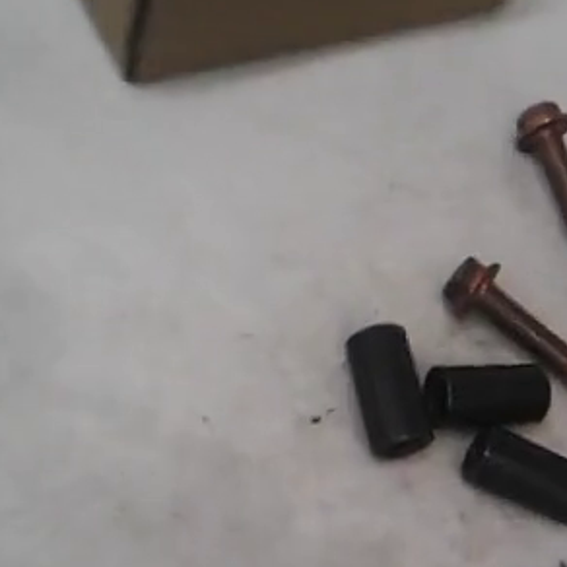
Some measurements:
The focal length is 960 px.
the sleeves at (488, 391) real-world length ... 3.2 centimetres
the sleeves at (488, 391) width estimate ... 1.5 centimetres
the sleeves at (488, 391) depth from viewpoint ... 23.9 centimetres
